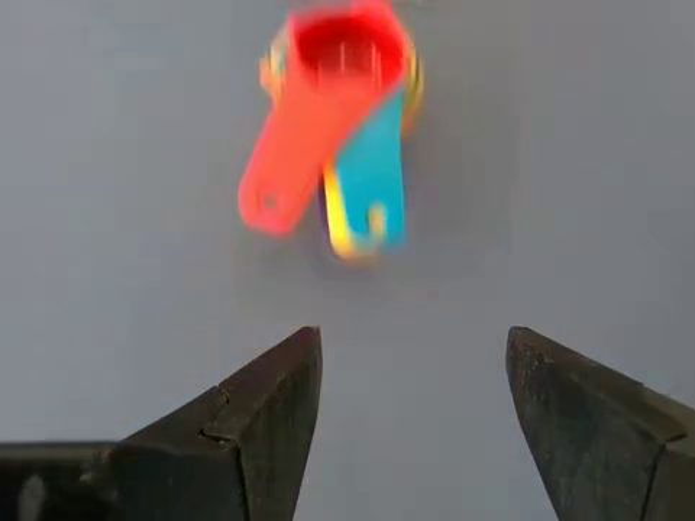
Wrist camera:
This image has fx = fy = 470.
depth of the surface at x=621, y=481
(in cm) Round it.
6
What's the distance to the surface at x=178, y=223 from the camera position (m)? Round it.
0.29
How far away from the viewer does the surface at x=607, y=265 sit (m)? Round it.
0.30
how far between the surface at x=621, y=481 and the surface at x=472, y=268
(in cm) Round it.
23
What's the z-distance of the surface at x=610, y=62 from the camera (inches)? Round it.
13
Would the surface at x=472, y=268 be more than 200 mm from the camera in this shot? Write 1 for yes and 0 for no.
1
